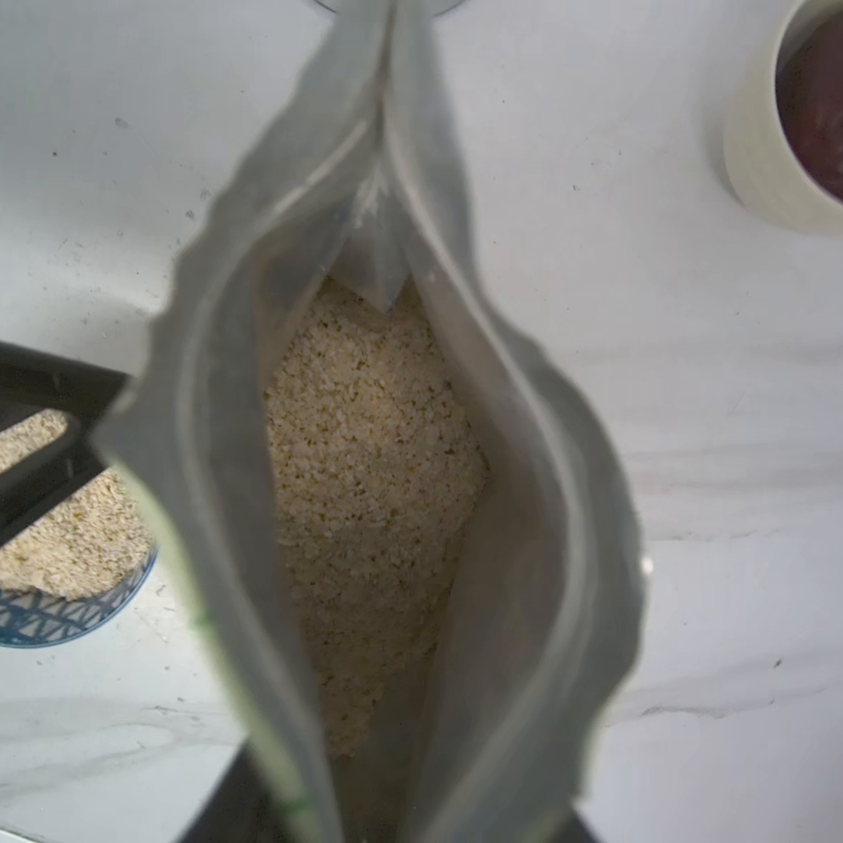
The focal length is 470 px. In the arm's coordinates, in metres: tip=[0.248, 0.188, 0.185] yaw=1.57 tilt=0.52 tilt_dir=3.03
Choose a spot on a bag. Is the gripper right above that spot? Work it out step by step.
Bag: pixel (504, 695)
Where the gripper would land: (374, 535)
Offset right in the image ≈ 0.016 m
Offset up in the image ≈ 0.010 m, after correcting for the viewing angle (in raw pixels, the point is below the landing spot)
Image right, in the arm's axes = (cos(yaw), sin(yaw)) = (cos(1.57), sin(1.57)) = (0.001, 1.000)
Image up, in the arm's axes = (-sin(yaw), cos(yaw)) = (-1.000, 0.001)
Move = offset right * image right + offset up * image up = 0.016 * (0.001, 1.000) + 0.010 * (-1.000, 0.001) = (-0.010, 0.016) m
Goal = tip + move = (0.248, 0.188) + (-0.010, 0.016) = (0.238, 0.204) m
Distance to move = sqrt((-0.010)^2 + 0.016^2) = 0.019 m
Lined up (within 0.02 m)? 0.019 < 0.02, so yes
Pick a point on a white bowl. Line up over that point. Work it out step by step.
White bowl: pixel (775, 188)
Where the gripper would land: (374, 535)
Offset right in the image ≈ 0.196 m
Offset up in the image ≈ 0.167 m
Image right, in the arm's axes = (cos(yaw), sin(yaw)) = (cos(1.57), sin(1.57)) = (0.001, 1.000)
Image up, in the arm's axes = (-sin(yaw), cos(yaw)) = (-1.000, 0.001)
Move = offset right * image right + offset up * image up = 0.196 * (0.001, 1.000) + 0.167 * (-1.000, 0.001) = (-0.167, 0.196) m
Goal = tip + move = (0.248, 0.188) + (-0.167, 0.196) = (0.081, 0.384) m
Distance to move = sqrt((-0.167)^2 + 0.196^2) = 0.257 m
Lined up before moving (within 0.02 m)? 0.257 >= 0.02, so no
